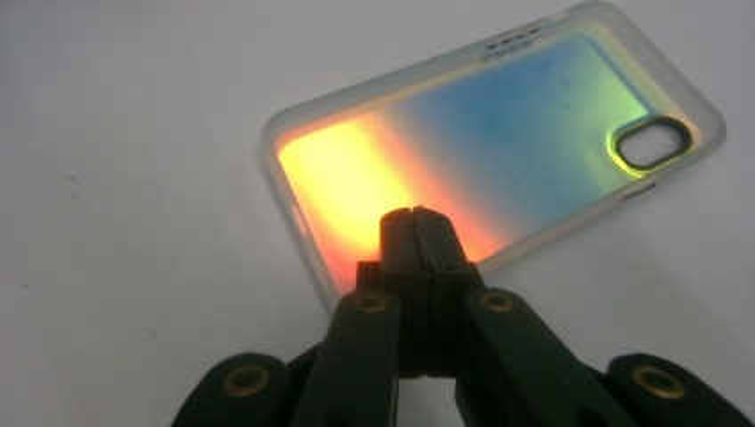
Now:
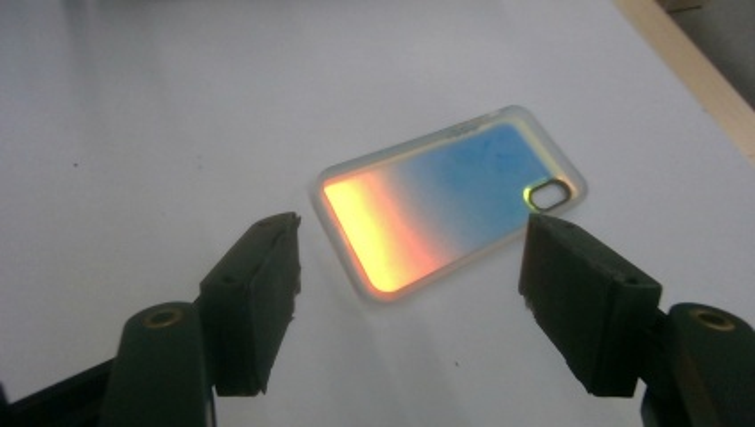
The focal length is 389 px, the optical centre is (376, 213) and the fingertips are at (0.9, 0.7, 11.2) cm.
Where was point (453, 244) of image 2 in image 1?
[491, 225]
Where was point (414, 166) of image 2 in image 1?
[424, 106]
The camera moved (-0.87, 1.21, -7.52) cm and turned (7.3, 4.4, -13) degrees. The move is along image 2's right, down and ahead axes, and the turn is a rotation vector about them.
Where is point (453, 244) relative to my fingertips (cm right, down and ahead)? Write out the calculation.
Same point in image 1: (491, 225)
Lens distortion: small
Corrected for the turn = (491, 225) rotated by (-7.3, -4.4, 13) degrees = (450, 296)
Shift in y = 296 - 244 = 52 px
Pixels from centre = 296 - 213 = 83 px
Depth = (focal length * move down - pixels from centre * move ahead) / shift = (389 * 1.21 - 83 * (-7.52)) / 52 = (470.69 - (-624.16)) / 52 = 1094.85 / 52 = 21.1 cm
Right of the camera = (x - centre x) * depth / focal length = (453 - 376) * 21.1 / 389 = 4.2 cm
Down from the camera = (y - centre y) * depth / focal length = (244 - 213) * 21.1 / 389 = 1.7 cm
From the fingertips = (right, down, depth) - fingertips = (4.2, 1.7, 21.1) - (0.9, 0.7, 11.2) = (3.3, 1.0, 9.9) cm
If I closed now, would that point be between the fingertips? no
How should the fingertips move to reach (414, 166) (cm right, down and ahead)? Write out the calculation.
Same point in image 1: (424, 106)
Lens distortion: small
Corrected for the turn = (424, 106) rotated by (-7.3, -4.4, 13) degrees = (410, 168)
Shift in x = 410 - 414 = -4 px, too small to triangulate
Depth ~ 22.8 cm
Right of the camera = (x - centre x) * depth / focal length = (414 - 376) * 22.8 / 389 = 2.2 cm
Down from the camera = (y - centre y) * depth / focal length = (166 - 213) * 22.8 / 389 = -2.8 cm
From the fingertips = (right, down, depth) - fingertips = (2.2, -2.8, 22.8) - (0.9, 0.7, 11.2) = (1.3, -3.5, 11.6) cm
If I closed now, would that point be between the fingertips? no
